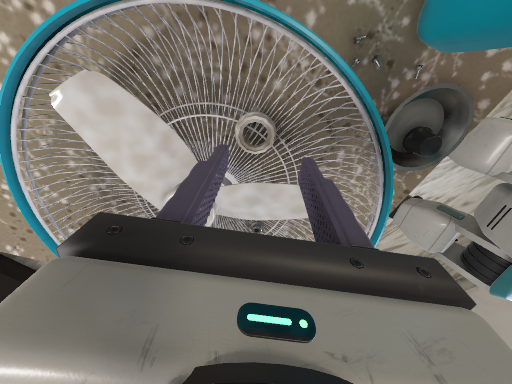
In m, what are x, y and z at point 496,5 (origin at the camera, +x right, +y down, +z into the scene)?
(0.167, -0.129, 0.149)

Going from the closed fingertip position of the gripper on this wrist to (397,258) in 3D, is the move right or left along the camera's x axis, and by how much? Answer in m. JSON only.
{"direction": "right", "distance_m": 0.044}

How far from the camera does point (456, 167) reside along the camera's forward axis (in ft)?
3.97

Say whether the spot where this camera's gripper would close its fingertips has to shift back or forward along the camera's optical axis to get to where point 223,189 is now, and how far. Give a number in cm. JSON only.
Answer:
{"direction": "forward", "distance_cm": 7.2}

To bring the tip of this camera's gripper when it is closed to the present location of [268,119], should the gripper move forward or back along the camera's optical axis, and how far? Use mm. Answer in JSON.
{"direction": "forward", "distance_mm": 72}

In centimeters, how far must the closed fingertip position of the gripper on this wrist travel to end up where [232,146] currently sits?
12.9

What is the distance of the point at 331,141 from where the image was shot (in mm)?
322

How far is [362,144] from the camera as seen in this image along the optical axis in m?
0.33

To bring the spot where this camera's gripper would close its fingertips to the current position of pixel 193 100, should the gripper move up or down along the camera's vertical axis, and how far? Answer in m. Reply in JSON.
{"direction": "up", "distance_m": 0.093}

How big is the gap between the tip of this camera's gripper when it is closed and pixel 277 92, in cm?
13.1

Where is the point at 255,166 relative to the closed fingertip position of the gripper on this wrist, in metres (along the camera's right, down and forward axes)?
(-0.009, -0.012, 0.133)

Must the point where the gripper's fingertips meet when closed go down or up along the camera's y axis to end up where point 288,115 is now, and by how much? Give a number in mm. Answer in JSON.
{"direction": "up", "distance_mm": 72}

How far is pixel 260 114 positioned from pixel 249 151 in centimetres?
4.9

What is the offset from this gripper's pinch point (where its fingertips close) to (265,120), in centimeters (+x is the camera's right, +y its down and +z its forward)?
(0.4, -6.2, 6.4)

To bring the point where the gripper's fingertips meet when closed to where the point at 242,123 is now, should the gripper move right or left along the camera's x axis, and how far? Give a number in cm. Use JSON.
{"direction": "left", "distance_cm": 2.5}

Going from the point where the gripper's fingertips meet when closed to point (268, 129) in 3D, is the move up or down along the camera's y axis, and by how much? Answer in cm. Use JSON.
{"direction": "up", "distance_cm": 5.3}

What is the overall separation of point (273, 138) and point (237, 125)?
0.165ft

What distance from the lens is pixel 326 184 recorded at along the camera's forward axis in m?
0.15

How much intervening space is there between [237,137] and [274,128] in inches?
1.98

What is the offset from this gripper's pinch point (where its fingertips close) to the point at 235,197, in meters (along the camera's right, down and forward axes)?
(-0.036, 0.035, 0.085)
